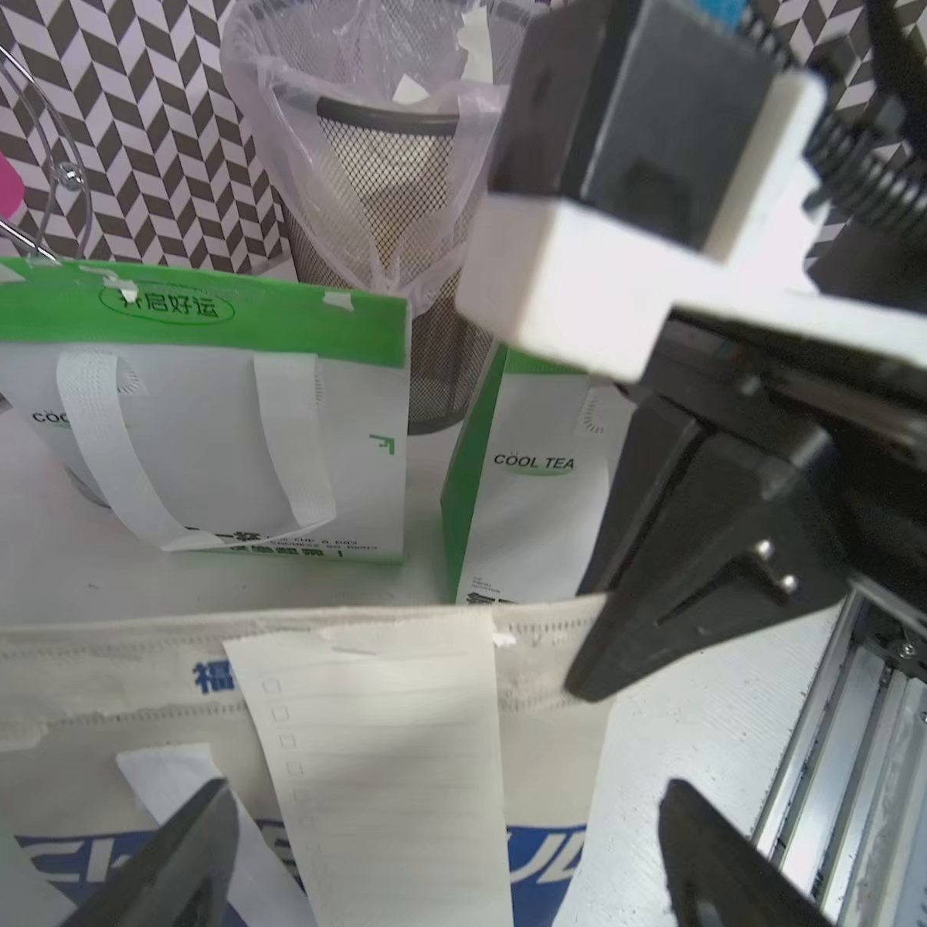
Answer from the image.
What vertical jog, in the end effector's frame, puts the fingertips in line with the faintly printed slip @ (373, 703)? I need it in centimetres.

down by 3.4 centimetres

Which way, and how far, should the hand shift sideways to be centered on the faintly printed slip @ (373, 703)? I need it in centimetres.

left by 1.5 centimetres

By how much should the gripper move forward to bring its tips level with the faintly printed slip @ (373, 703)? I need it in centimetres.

4.9 centimetres

